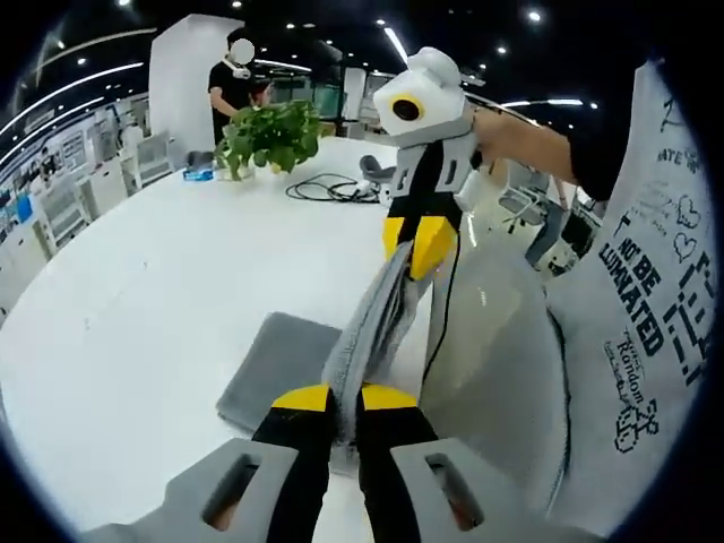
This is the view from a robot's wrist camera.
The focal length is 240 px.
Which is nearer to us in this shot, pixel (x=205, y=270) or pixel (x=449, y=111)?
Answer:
Pixel (x=449, y=111).
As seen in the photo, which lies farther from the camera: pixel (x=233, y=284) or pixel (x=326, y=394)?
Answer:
Pixel (x=233, y=284).
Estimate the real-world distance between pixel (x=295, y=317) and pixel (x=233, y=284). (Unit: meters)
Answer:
0.141m.
